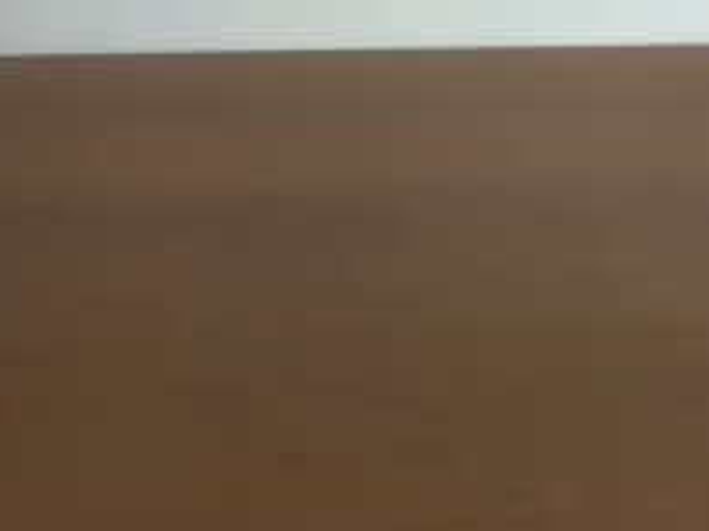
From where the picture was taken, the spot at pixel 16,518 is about 32.2 centimetres away.
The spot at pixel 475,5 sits 62.8 centimetres from the camera.
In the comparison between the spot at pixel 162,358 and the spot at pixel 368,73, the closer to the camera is the spot at pixel 162,358.
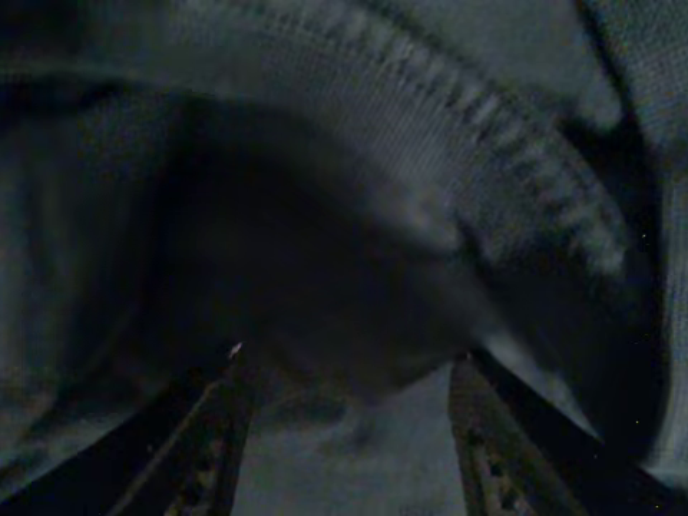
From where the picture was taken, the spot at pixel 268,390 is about 11.4 centimetres away.
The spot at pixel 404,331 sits 10.1 centimetres from the camera.
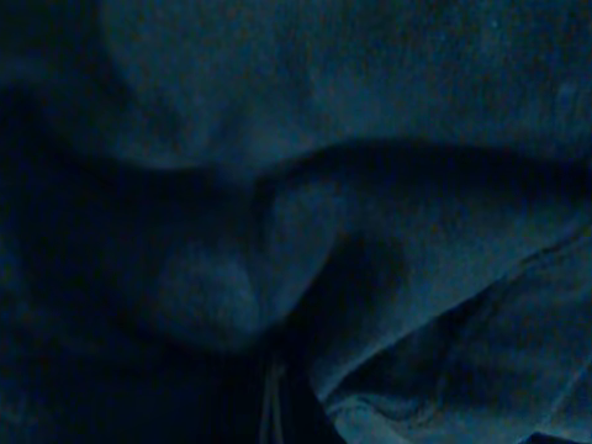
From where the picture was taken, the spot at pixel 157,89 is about 7.3 centimetres away.
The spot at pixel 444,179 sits 8.3 centimetres from the camera.
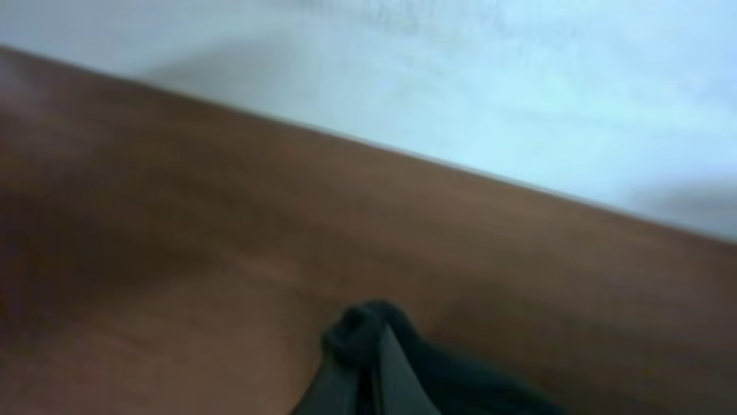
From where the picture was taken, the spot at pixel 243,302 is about 25.8 centimetres away.
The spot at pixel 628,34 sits 20.9 centimetres from the camera.
